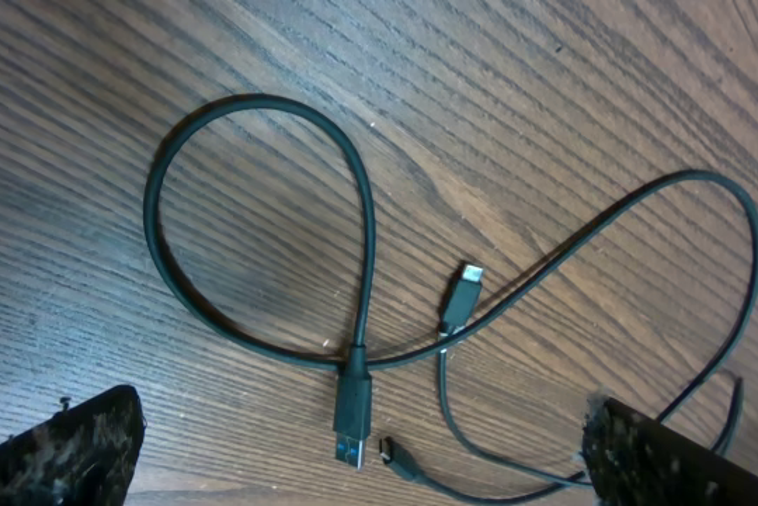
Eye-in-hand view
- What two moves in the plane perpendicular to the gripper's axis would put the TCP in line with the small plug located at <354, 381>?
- left by 0.005 metres, down by 0.060 metres
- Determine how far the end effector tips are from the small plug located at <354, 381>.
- 0.098 metres
